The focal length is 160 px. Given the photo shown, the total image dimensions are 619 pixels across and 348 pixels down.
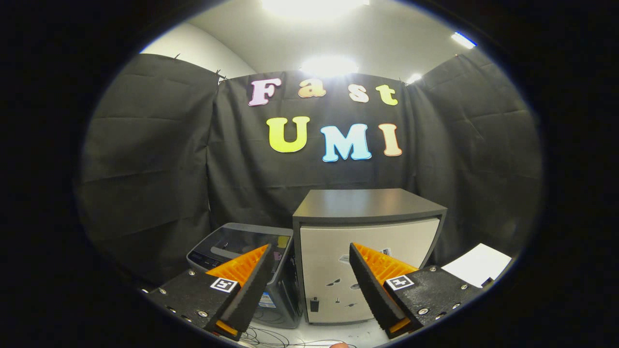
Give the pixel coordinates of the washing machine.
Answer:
(251,239)

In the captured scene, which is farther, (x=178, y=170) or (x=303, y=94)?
(x=303, y=94)

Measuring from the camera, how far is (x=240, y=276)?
0.257 ft

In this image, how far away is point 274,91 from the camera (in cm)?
48.2

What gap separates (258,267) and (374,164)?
1.620ft

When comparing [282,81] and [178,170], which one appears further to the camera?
[282,81]

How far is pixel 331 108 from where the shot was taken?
487 mm

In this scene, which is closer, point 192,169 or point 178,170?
point 178,170

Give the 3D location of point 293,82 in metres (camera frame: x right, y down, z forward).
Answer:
(-0.077, -0.416, 0.480)

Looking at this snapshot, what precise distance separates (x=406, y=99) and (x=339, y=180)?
47.3 centimetres

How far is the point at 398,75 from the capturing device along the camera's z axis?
773 millimetres

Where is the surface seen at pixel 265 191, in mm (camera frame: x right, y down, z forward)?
(-162, 41, 515)

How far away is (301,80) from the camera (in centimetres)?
48.0

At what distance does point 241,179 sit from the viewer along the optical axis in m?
0.512

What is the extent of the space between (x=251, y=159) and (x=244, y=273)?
0.479 m

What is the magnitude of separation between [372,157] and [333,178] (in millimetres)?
156

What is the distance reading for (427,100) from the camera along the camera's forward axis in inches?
16.40

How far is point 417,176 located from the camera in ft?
1.615
